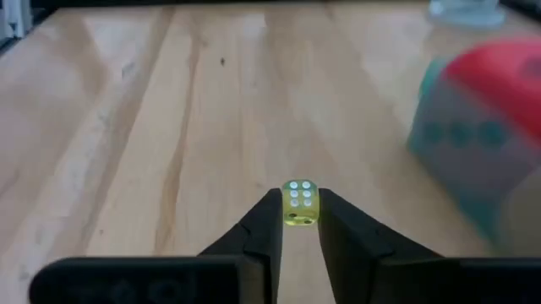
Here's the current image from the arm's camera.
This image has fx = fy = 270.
> How far off is point (x=151, y=116) from whoever took this picture?
1. 58.7in
2. 17.6in
3. 9.6in
4. 32.2in
3.
> How far off is point (x=77, y=138) from whoever took this picture?
1. 4.6in
2. 8.8in
2.
> How far off is point (x=228, y=209) from whoever took this picture?
1. 7.2in
2. 5.0in
1.
